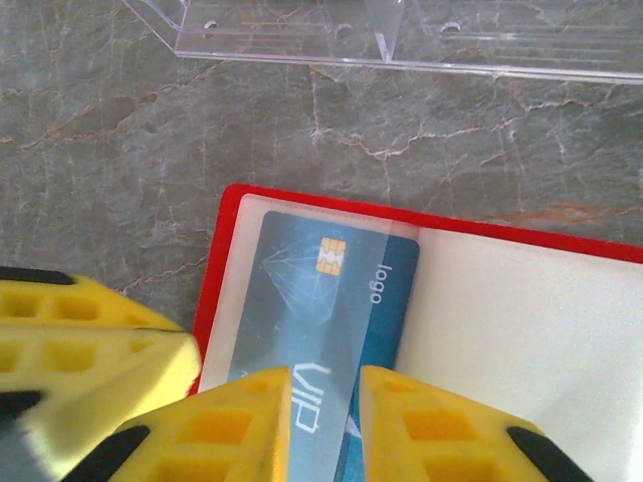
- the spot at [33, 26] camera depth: 0.217 meters
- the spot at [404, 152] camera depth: 0.127 meters
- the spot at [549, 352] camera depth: 0.095 meters
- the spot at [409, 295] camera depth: 0.111 meters
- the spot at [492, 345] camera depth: 0.100 meters
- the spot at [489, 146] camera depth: 0.117 meters
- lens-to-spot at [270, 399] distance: 0.073 meters
